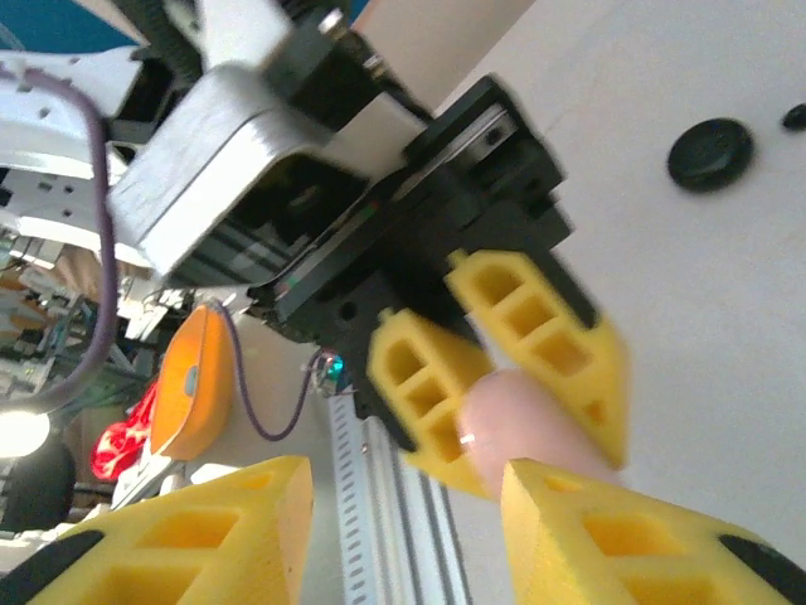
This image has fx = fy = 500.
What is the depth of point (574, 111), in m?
0.438
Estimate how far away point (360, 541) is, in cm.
43.5
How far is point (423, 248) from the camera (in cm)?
14.7
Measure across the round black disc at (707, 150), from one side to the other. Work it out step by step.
Physical size ~ 4.6 cm
Edges: (695, 125), (726, 186)
Size in the image = sqrt((726 - 695)**2 + (186 - 125)**2) = 68 px
